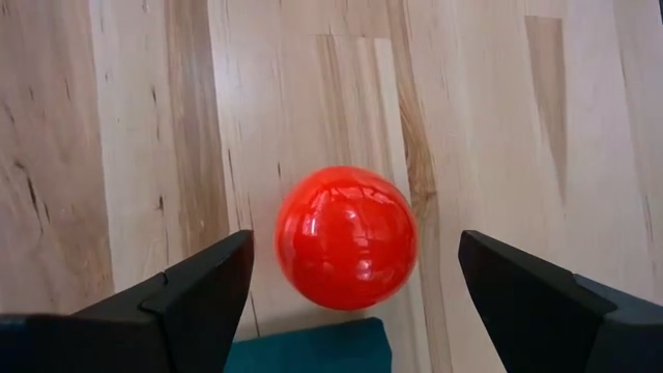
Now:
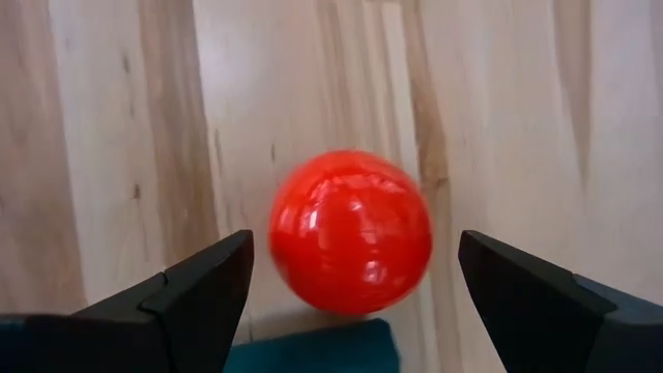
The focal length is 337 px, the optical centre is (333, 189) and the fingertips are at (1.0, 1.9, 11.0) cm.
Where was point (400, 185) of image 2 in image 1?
[389, 197]
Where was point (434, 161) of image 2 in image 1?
[422, 176]
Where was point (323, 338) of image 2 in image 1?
[323, 334]
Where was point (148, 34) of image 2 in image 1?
[173, 69]
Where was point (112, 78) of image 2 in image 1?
[142, 105]
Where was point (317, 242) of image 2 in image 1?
[317, 246]
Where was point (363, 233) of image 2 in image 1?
[357, 237]
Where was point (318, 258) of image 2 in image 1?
[318, 260]
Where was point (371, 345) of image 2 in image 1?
[366, 342]
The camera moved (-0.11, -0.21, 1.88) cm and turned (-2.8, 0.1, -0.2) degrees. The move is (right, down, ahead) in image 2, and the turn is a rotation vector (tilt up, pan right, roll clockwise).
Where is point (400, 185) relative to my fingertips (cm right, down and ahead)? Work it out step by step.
In image 1: (389, 197)
Lens distortion: small
Corrected for the turn = (389, 197) rotated by (2.8, -0.1, 0.2) degrees = (388, 181)
Disparity in x = 388 − 400 = -12 px
Pixels from centre = 388 − 333 = 55 px
Depth = (focal length × move right − pixels from centre × move ahead) / disparity = (337 × (-0.11) − 55 × 1.88) / (-12) = (-37.07 − 103.4) / (-12) = -140.47 / (-12) = 11.7 cm
Right of the camera = (x − centre x) × depth / focal length = (400 − 333) × 11.7 / 337 = 2.3 cm
Down from the camera = (y − centre y) × depth / focal length = (185 − 189) × 11.7 / 337 = -0.1 cm
Offset = (right, down, depth) − fingertips = (2.3, -0.1, 11.7) − (1.0, 1.9, 11.0) = (1.3, -2.0, 0.7) cm
Would the fingertips close on that exact spot? maybe
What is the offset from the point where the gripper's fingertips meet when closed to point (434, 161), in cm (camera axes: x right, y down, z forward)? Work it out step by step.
In image 1: (422, 176)
Lens distortion: small, but the point shifts too little to triangulate reliably
Depth ≈ 16.8 cm
Right of the camera = (x − centre x) × depth / focal length = (434 − 333) × 16.8 / 337 = 5.0 cm
Down from the camera = (y − centre y) × depth / focal length = (161 − 189) × 16.8 / 337 = -1.4 cm
Offset = (right, down, depth) − fingertips = (5.0, -1.4, 16.8) − (1.0, 1.9, 11.0) = (4.0, -3.3, 5.8) cm
Would the fingertips close on that exact spot? no
